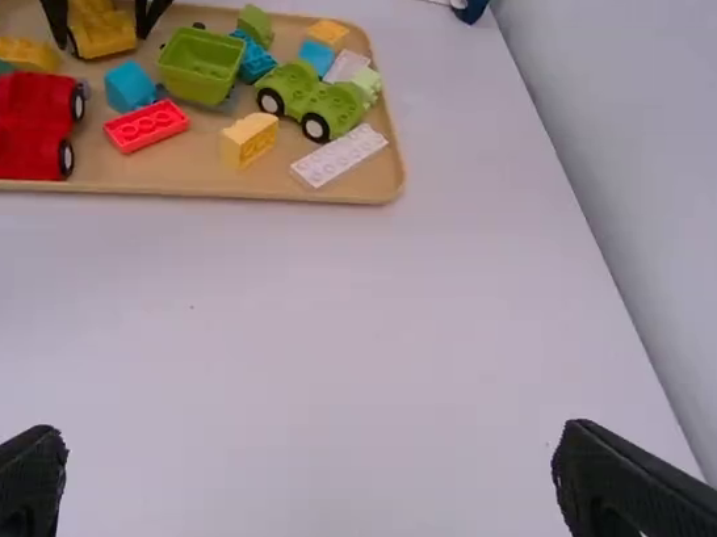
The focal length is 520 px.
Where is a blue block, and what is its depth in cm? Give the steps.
Position in the image: (129, 87)
Edges: (120, 65), (137, 108)
Size in pixels = √((137 - 120)² + (108 - 65)²) = 46 px
Actual size ≈ 3.9 cm
Distance from the camera = focal length · actual size / size in pixels = 520 · 3.9 / 46 = 44.1 cm
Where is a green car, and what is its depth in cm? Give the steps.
Position in the image: (327, 112)
Edges: (269, 73), (354, 125)
Size in pixels = √((354 - 269)² + (125 - 73)²) = 100 px
Actual size ≈ 9.2 cm
Distance from the camera = focal length · actual size / size in pixels = 520 · 9.2 / 100 = 47.8 cm
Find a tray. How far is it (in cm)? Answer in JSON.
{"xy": [181, 166], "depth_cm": 42.6}
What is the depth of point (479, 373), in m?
0.36
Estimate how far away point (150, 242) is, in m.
0.38
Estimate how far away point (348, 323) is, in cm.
36.9
